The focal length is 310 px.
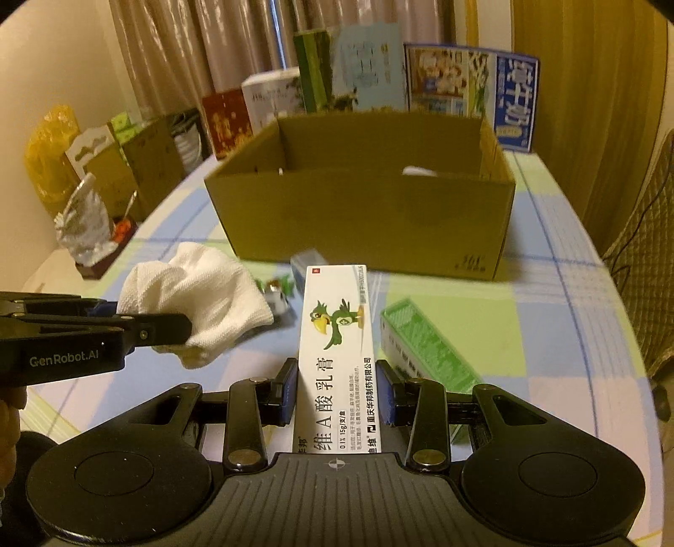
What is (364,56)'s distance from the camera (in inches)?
18.93

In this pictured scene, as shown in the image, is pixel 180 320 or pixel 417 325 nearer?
pixel 180 320

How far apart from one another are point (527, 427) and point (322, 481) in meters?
0.050

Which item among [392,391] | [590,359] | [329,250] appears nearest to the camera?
[392,391]

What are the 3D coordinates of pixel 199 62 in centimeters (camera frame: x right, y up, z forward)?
(-72.5, 121.3, 123.0)

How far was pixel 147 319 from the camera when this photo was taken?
0.504ft

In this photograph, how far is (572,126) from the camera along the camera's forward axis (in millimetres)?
551

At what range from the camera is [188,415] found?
0.070 m

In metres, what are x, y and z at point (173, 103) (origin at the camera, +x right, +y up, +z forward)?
(-1.000, 1.154, 1.498)

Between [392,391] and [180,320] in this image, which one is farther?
[180,320]

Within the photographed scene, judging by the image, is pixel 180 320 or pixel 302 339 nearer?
pixel 302 339

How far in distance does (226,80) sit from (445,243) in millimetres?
1638

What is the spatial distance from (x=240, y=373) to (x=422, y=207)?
0.244 metres

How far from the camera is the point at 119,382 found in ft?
0.995

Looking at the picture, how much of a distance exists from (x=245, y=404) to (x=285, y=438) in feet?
0.623

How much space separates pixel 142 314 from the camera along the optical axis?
6.04 inches

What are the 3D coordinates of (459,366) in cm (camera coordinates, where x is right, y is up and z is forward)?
(9.0, -5.5, 21.6)

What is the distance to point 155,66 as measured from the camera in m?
1.300

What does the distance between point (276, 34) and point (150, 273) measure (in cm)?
155.9

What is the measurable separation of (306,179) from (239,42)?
1533mm

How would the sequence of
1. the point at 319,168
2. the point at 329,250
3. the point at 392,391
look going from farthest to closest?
the point at 319,168
the point at 329,250
the point at 392,391

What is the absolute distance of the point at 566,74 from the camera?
459 mm

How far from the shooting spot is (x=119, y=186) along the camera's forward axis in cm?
103.3
